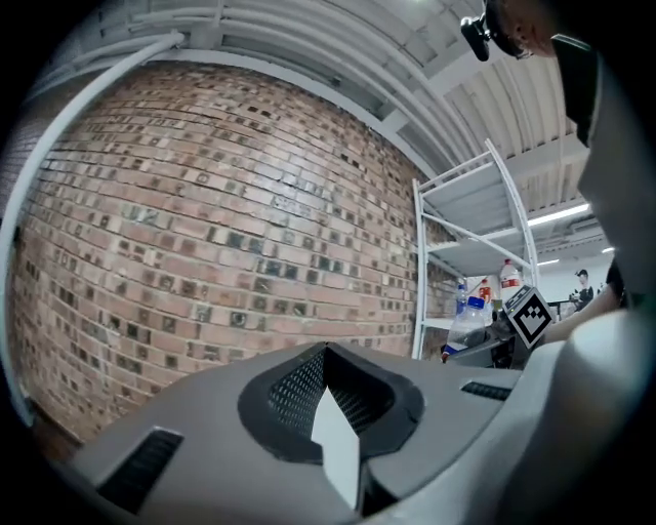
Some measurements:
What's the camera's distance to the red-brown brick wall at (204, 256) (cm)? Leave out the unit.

40.4

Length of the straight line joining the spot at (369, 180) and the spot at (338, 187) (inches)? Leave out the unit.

9.7

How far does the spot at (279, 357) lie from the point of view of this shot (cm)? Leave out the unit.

8.1

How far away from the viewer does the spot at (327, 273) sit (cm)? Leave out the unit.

59.9

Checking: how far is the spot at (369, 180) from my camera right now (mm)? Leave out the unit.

817

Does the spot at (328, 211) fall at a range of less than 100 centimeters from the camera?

Yes.

